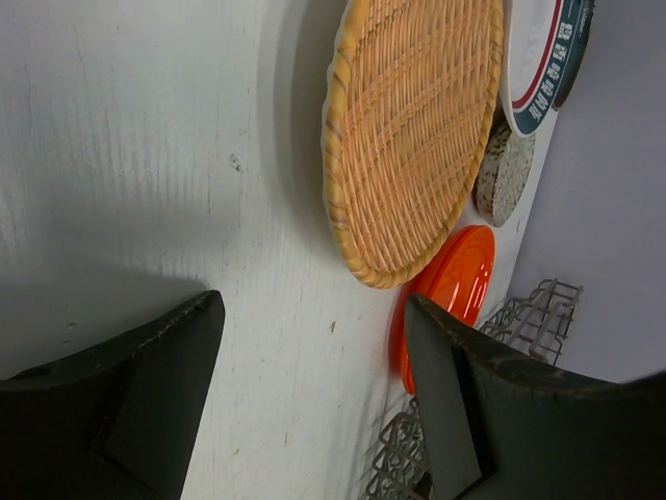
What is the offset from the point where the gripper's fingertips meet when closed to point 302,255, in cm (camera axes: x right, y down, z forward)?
(-0.5, -1.6, 3.8)

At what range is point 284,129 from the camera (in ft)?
0.506

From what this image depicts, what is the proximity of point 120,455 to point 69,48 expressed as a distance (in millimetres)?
89

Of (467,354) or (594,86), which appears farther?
(594,86)

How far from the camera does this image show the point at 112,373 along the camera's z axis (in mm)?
76

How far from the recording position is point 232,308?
16.1cm

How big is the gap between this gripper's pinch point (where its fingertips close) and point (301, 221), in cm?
4.3

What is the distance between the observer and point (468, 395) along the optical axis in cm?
7.9

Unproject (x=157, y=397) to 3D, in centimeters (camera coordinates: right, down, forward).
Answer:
(-3.9, 3.4, 9.5)

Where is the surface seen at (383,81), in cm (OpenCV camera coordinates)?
(2.6, -7.6, 18.0)

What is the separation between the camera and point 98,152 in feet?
0.342

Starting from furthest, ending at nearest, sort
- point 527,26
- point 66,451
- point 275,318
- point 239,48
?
point 527,26 > point 275,318 > point 239,48 > point 66,451

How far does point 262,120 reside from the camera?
0.145 meters

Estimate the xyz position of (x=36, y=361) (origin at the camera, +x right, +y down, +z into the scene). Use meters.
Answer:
(-0.077, 0.029, 0.107)

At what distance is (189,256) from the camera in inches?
5.39

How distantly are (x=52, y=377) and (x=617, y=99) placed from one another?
2.139 feet

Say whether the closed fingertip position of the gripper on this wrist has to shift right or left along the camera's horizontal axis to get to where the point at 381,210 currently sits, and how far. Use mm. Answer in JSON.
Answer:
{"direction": "right", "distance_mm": 34}

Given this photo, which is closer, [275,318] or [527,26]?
[275,318]

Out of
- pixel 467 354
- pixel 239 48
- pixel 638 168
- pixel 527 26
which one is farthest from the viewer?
pixel 638 168

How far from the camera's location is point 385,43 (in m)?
0.170

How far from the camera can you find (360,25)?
134mm

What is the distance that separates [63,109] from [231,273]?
0.252 feet

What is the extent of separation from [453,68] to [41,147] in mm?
208

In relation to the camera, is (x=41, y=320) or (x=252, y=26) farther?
(x=252, y=26)

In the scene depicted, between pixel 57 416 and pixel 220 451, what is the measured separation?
0.451 ft

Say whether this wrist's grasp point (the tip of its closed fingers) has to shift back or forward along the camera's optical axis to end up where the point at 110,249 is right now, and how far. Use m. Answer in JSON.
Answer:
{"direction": "back", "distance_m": 0.035}

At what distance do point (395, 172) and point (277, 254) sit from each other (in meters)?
0.086
